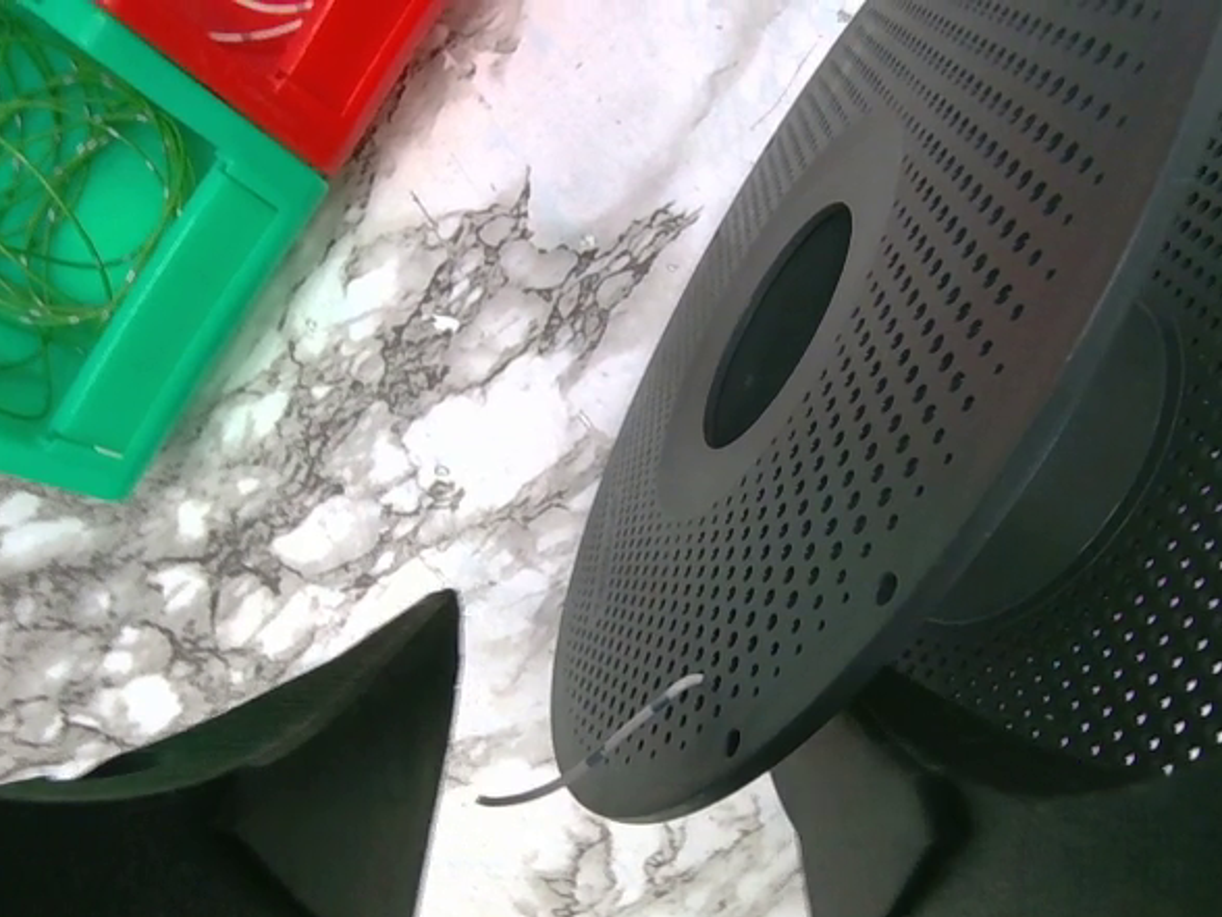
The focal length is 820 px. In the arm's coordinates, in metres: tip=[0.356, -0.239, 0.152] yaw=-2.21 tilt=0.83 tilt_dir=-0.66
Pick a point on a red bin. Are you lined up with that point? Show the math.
Red bin: at (304, 67)
Spot straight below the gripper: (616, 600)
Offset right in the image ≈ -0.088 m
Offset up in the image ≈ 0.140 m
Image right, in the arm's axes = (cos(yaw), sin(yaw)) = (cos(-2.21), sin(-2.21)) = (-0.597, -0.803)
Image up, in the arm's axes = (-sin(yaw), cos(yaw)) = (0.803, -0.597)
Move = offset right · image right + offset up · image up = -0.088 · (-0.597, -0.803) + 0.140 · (0.803, -0.597) = (0.165, -0.013) m
New position = tip + move = (0.356, -0.239) + (0.165, -0.013) = (0.521, -0.252) m
Distance to move = √(0.165² + (-0.013)²) = 0.166 m
Lined up (within 0.02 m)? 0.166 ≥ 0.02, so no
